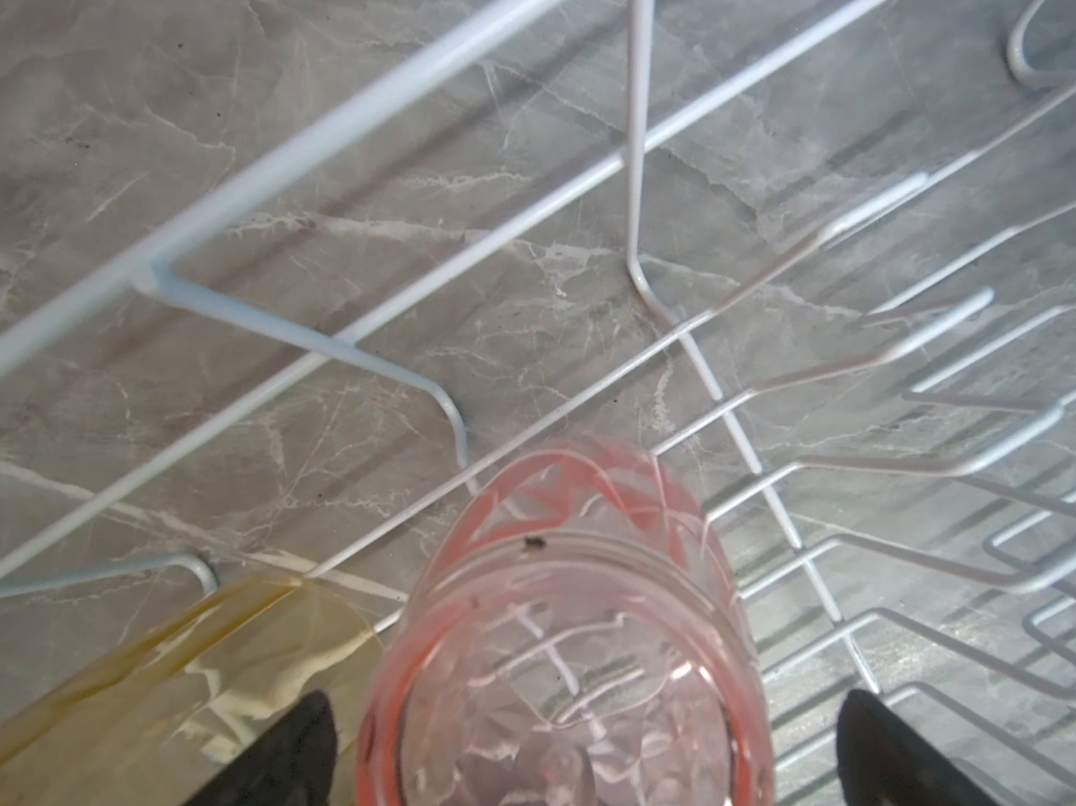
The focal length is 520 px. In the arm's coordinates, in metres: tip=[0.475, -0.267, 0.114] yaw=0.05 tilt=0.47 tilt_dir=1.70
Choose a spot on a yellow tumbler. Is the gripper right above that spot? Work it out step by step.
Yellow tumbler: pixel (130, 718)
Spot straight below the gripper: (583, 727)
Gap right in the picture ≈ -0.094 m
Gap up in the picture ≈ -0.005 m
Picture right, in the arm's axes = (cos(yaw), sin(yaw)) = (cos(0.05), sin(0.05)) = (0.999, 0.050)
Picture up, in the arm's axes = (-sin(yaw), cos(yaw)) = (-0.050, 0.999)
Move = gap right × picture right + gap up × picture up = -0.094 × (0.999, 0.050) + (-0.005) × (-0.050, 0.999) = (-0.094, -0.010) m
Target = tip + move = (0.475, -0.267) + (-0.094, -0.010) = (0.381, -0.277) m
Distance to move = √((-0.094)² + (-0.010)²) = 0.095 m
Lined up (within 0.02 m)? 0.095 ≥ 0.02, so no
